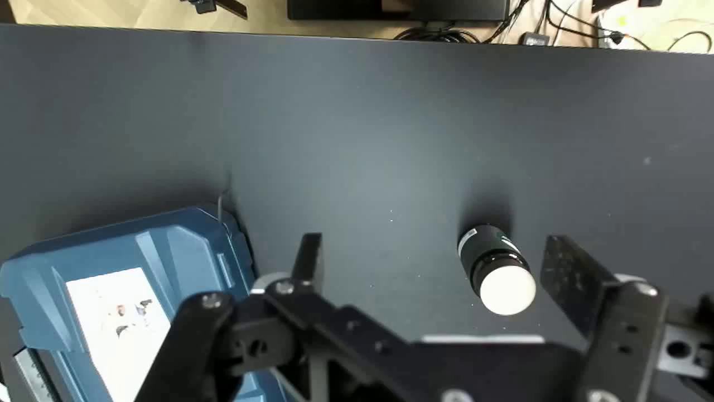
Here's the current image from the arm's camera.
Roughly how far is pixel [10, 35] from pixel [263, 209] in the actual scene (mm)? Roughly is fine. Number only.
357
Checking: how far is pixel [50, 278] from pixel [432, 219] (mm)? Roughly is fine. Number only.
458
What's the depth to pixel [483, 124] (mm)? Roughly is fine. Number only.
480
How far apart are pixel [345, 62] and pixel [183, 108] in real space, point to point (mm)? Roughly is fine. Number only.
204
